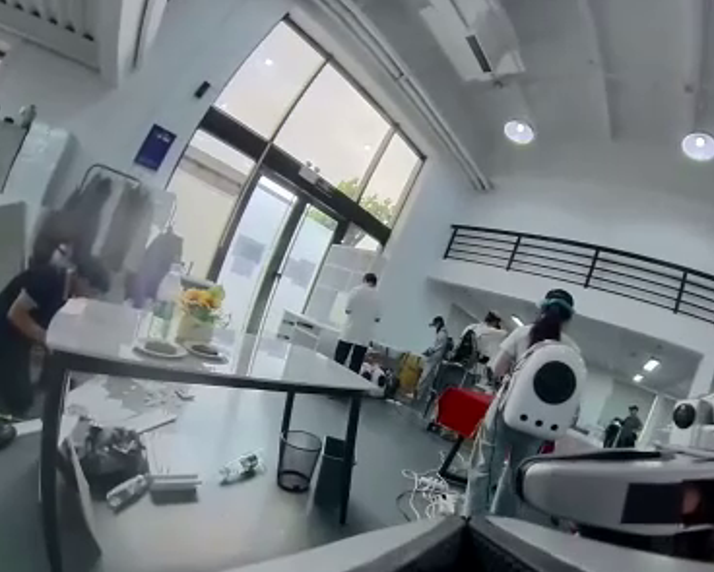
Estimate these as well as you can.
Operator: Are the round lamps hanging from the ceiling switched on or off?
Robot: The round ceiling lamps are switched on.
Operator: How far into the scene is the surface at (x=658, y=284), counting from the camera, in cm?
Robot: It's roughly 302 cm from the lens.
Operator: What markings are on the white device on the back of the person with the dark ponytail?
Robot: It has a large black circle with a row of small black dots below it.
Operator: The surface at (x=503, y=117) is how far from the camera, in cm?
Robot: The surface at (x=503, y=117) sits about 529 cm away.
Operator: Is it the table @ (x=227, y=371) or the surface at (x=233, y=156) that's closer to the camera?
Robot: Pretty sure it's the table @ (x=227, y=371).
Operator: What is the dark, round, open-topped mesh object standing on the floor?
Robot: A wastebasket
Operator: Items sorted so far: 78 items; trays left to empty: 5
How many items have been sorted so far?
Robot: 78 items
